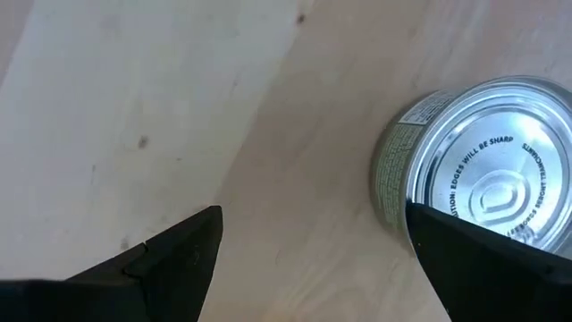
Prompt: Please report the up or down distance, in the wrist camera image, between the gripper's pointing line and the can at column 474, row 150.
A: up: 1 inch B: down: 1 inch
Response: A: up: 1 inch

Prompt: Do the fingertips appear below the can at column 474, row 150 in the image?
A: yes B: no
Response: A: yes

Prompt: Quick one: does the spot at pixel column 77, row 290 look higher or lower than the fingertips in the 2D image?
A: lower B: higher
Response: A: lower

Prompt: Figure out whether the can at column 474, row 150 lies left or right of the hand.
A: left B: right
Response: B: right

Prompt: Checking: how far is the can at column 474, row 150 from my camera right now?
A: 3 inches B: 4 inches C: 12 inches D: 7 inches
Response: B: 4 inches

